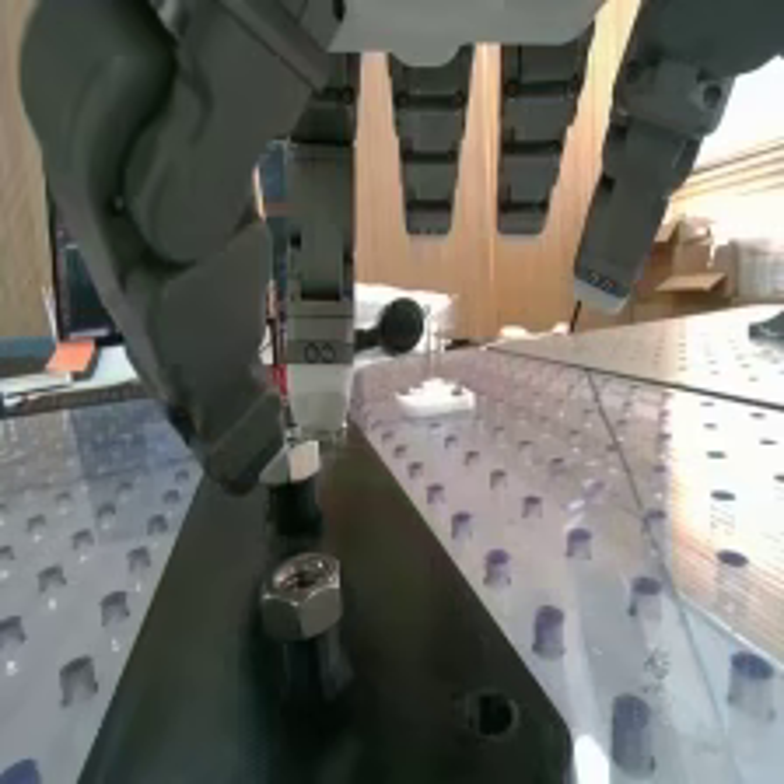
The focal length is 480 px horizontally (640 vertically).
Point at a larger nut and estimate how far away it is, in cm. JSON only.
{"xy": [302, 600], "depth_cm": 7.7}
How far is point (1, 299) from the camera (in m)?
2.42
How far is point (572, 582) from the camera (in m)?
0.11
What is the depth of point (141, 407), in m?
0.41
